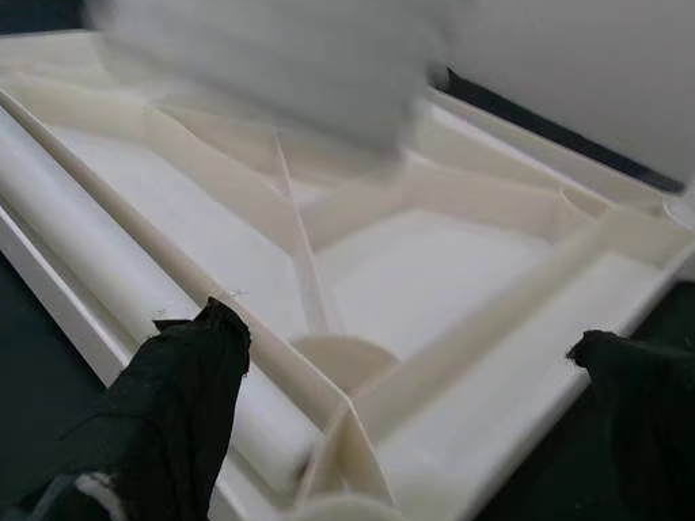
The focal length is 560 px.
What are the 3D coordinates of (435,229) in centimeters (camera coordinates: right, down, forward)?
(5.2, -1.8, 32.4)

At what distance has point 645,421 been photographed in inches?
3.13

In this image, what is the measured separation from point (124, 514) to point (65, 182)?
22.9 centimetres

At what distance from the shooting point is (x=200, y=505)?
7.8 cm

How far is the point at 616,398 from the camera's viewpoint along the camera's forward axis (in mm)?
87

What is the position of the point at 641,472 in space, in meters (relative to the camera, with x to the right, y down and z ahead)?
(0.044, 0.032, 0.079)

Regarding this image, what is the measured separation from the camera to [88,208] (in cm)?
24.3

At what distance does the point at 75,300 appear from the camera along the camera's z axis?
209mm

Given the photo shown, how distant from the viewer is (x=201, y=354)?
8.4 centimetres

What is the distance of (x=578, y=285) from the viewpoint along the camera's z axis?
272 millimetres

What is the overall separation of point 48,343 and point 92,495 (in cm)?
18.8

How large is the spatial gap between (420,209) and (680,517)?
276 mm

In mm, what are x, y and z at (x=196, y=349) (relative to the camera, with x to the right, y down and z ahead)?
(-22, 13, 83)

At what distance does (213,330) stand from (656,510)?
0.072 metres

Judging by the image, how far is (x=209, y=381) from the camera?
0.290ft

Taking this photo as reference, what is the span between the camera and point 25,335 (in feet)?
0.737

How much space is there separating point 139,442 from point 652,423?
0.228 feet

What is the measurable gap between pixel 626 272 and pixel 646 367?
0.235 m
